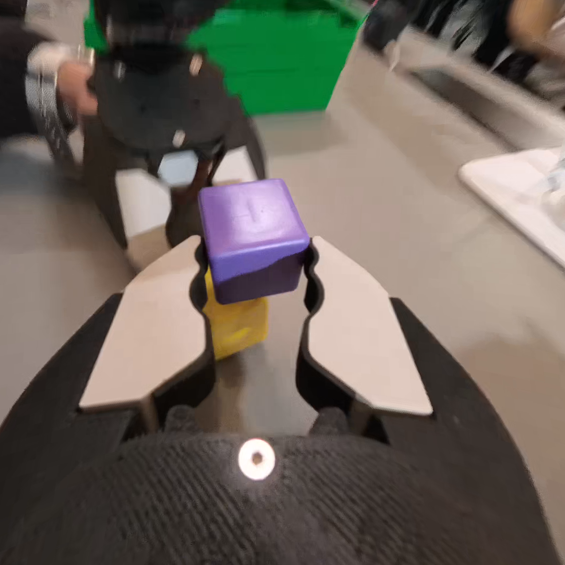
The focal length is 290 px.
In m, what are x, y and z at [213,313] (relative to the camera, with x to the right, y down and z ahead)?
(-0.038, 0.016, 0.155)

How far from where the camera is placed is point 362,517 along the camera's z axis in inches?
1.93

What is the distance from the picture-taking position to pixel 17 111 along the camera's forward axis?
0.650 feet

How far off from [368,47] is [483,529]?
707 mm

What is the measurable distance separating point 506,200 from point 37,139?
0.495 metres

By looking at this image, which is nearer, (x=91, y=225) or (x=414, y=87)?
(x=91, y=225)

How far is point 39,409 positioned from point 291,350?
155mm

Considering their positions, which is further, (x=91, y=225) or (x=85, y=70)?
(x=91, y=225)

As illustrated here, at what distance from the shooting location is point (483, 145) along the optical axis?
392 millimetres

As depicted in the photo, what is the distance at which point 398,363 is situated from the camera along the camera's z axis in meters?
0.077

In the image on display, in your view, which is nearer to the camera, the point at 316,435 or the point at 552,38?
the point at 316,435

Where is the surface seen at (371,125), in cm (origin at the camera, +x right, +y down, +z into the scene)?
(11.6, -21.0, 38.2)

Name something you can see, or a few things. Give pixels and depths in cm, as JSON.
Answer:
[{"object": "green bin", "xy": [281, 65], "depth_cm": 30.8}, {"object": "yellow block", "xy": [241, 328], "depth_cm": 16.9}, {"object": "purple cube", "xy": [251, 232], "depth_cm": 11.5}]

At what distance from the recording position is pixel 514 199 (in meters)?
0.327

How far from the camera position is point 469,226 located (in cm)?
30.0

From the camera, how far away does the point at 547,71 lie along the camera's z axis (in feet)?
8.395

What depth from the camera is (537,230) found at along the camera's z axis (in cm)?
30.4

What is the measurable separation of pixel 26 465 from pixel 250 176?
0.162m
